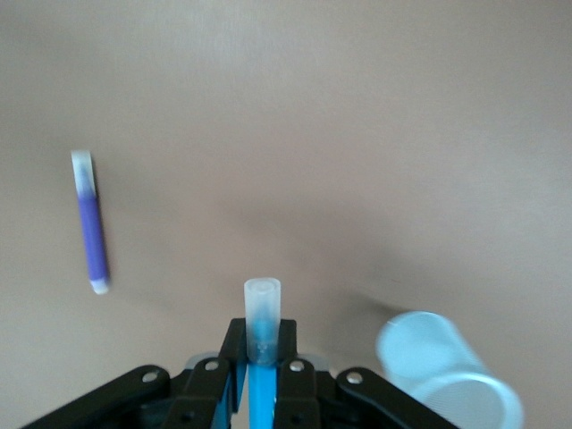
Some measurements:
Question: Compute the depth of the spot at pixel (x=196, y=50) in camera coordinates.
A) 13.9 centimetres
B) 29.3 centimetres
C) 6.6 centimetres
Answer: B

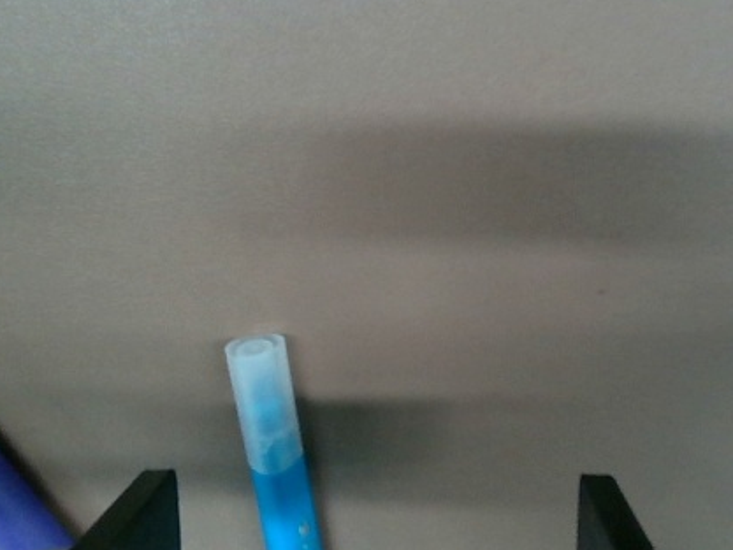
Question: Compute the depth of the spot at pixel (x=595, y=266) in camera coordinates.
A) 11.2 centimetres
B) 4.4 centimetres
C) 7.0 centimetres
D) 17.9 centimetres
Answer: D

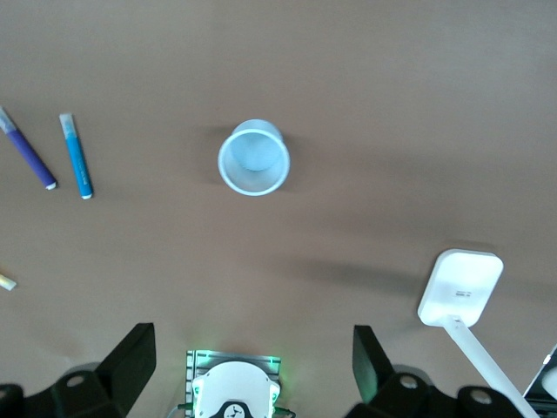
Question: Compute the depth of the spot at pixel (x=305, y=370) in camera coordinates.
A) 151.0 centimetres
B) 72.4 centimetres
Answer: B

